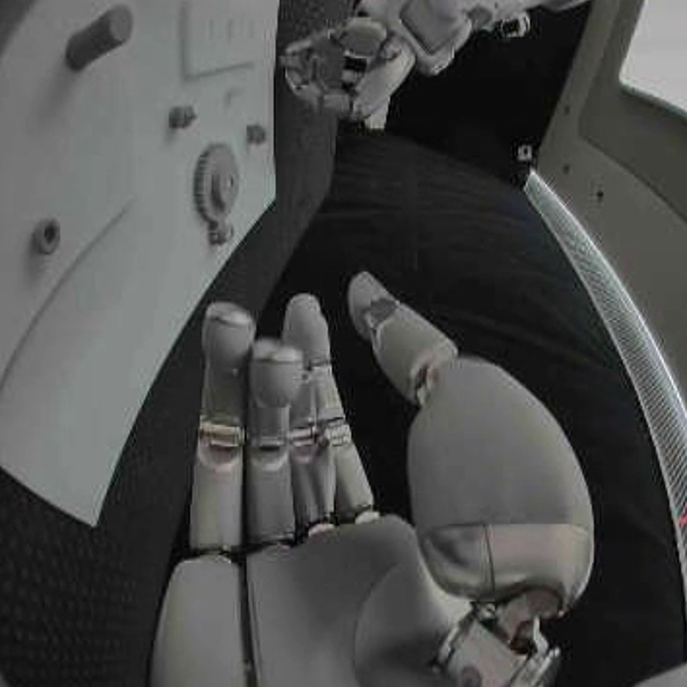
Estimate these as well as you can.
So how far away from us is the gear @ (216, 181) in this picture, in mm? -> 207 mm, roughly.
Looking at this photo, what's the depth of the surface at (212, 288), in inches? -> It's roughly 10.7 in from the lens.
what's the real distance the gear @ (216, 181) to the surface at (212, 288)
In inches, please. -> ~3.8 in
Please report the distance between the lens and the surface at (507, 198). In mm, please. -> 1969 mm.
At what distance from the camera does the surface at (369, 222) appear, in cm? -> Around 143.9 cm.
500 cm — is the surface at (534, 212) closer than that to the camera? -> yes
